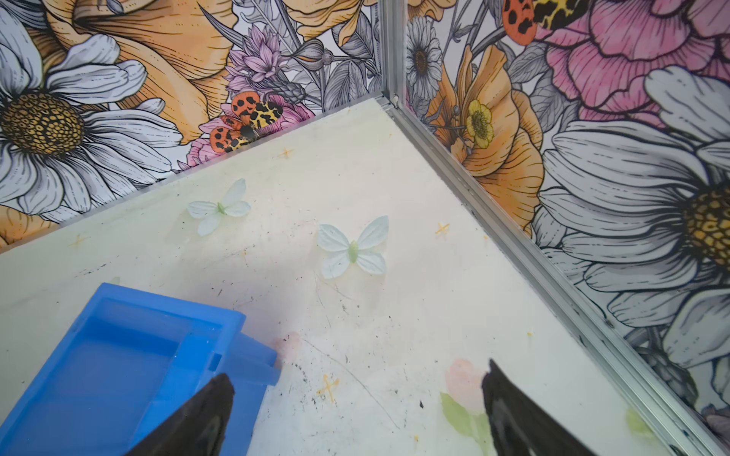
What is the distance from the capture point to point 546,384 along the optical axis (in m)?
0.248

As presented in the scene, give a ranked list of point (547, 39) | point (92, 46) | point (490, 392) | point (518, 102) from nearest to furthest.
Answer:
point (490, 392)
point (547, 39)
point (518, 102)
point (92, 46)

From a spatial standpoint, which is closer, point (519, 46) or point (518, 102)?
point (519, 46)

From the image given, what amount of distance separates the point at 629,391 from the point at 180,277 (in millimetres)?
560

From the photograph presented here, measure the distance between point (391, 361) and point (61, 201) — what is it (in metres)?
0.635

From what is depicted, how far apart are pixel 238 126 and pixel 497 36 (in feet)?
1.454

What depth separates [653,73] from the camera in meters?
0.193

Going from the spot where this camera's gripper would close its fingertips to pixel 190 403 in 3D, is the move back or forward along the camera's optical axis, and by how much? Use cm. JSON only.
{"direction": "back", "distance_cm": 1.8}

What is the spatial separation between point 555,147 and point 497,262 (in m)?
0.136

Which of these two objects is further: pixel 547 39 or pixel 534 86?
pixel 534 86

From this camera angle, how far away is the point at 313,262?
35.1cm

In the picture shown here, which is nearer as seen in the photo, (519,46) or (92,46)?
(519,46)

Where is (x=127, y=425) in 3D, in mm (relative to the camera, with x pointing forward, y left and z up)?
(279, 253, -188)

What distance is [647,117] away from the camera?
0.205 meters

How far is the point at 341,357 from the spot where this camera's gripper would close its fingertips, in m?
0.205

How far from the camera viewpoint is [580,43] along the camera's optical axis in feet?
0.741

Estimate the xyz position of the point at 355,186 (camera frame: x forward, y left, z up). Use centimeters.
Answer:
(40.8, 0.5, 8.1)

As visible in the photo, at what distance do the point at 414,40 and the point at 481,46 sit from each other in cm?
16.5

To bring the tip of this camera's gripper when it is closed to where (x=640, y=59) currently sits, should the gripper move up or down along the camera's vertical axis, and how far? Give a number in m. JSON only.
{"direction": "up", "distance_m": 0.181}

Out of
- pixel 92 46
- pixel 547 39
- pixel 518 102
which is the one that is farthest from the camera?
pixel 92 46

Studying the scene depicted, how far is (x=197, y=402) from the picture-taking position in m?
0.077

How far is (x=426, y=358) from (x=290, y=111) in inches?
19.07

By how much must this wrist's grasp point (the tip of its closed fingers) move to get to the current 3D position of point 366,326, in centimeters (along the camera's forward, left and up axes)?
(20.5, -1.1, -4.4)

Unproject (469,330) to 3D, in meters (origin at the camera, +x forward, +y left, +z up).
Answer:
(0.281, -0.123, -0.093)

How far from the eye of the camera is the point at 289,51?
442 mm

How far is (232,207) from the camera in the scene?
42.2 centimetres

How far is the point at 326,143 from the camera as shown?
46.8 cm
